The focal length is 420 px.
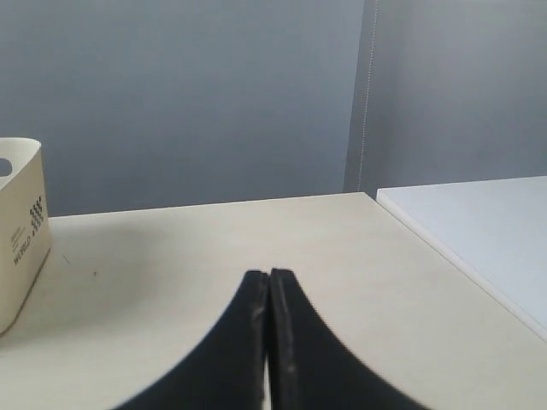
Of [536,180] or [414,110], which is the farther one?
[414,110]

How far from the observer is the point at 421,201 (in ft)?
2.309

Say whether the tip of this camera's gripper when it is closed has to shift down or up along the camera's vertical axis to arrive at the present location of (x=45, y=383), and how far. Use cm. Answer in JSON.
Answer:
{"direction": "down", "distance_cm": 13.6}

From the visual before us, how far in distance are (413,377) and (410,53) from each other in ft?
2.433

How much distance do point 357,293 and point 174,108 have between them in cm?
61.3

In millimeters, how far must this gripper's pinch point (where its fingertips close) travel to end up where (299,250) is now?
454

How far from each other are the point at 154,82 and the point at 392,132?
1.818ft

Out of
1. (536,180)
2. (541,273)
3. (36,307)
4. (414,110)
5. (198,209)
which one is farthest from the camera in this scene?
(414,110)

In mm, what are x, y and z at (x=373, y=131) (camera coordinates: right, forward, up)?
(249, 1034, 135)

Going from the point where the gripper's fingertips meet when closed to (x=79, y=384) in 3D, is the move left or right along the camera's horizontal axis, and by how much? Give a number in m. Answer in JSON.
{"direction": "left", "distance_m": 0.164}

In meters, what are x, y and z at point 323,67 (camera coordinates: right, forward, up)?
(0.119, 0.981, 0.277)

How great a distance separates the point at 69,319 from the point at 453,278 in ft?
1.432

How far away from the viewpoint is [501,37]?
800mm

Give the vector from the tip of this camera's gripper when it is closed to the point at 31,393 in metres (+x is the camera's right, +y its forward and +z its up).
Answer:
(-0.200, 0.232, -0.140)

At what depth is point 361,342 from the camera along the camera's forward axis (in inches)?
16.31

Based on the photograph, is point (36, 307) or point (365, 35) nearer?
point (36, 307)

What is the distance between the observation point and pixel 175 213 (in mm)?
659

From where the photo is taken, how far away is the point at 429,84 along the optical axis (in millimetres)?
916

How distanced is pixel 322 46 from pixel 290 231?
524 mm

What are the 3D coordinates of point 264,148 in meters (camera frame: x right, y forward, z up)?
(-0.019, 1.010, 0.093)

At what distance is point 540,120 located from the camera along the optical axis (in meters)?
0.799

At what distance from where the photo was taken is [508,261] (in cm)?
54.2

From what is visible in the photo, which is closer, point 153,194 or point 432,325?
point 432,325

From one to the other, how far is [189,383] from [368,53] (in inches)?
39.31

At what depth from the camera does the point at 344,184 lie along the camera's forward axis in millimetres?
1107

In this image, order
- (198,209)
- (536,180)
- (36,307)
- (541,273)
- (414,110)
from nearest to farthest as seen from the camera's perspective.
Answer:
1. (36,307)
2. (541,273)
3. (198,209)
4. (536,180)
5. (414,110)

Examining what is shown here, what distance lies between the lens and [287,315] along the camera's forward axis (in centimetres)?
9.0
